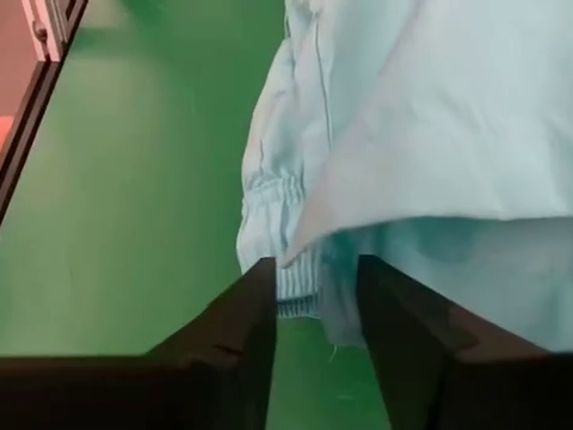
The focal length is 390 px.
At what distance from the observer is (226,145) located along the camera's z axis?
241 mm

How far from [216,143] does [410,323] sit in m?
0.193

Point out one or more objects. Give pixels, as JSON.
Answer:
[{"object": "elastic hem", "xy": [297, 283]}]

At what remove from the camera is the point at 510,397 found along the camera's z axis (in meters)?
0.048

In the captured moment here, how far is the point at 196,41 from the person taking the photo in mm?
271

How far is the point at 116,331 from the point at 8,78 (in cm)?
173.2

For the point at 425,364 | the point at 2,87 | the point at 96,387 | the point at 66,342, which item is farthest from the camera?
the point at 2,87

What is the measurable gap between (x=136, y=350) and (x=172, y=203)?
8.6 centimetres

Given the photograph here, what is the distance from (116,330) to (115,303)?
0.049 feet

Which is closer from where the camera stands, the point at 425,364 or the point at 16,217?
the point at 425,364

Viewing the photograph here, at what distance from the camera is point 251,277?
0.089 metres

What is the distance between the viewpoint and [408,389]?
7.5 centimetres

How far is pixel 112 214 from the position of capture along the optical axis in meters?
0.240

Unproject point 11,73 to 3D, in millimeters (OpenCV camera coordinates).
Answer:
(-1092, -562, 1499)

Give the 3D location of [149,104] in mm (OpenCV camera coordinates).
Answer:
(-93, -75, 262)

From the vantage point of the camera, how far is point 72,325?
0.727 ft

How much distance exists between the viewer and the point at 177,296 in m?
0.216
